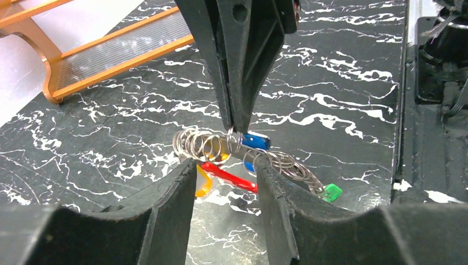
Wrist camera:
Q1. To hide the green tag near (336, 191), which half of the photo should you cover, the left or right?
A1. right

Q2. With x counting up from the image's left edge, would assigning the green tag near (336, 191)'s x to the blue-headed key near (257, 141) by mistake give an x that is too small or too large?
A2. too large

